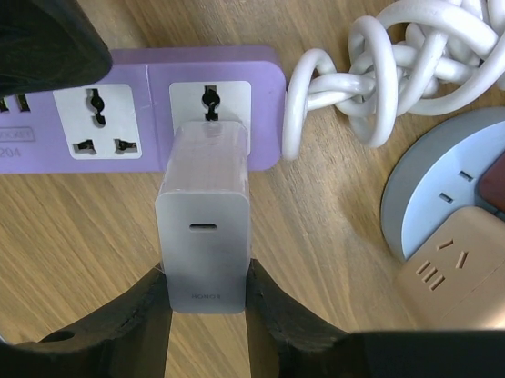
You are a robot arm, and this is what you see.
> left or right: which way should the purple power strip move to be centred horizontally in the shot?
right
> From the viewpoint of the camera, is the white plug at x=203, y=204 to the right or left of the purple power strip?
right
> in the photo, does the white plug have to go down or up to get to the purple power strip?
up
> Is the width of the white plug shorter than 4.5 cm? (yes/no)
Yes
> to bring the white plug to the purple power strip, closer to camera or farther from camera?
farther
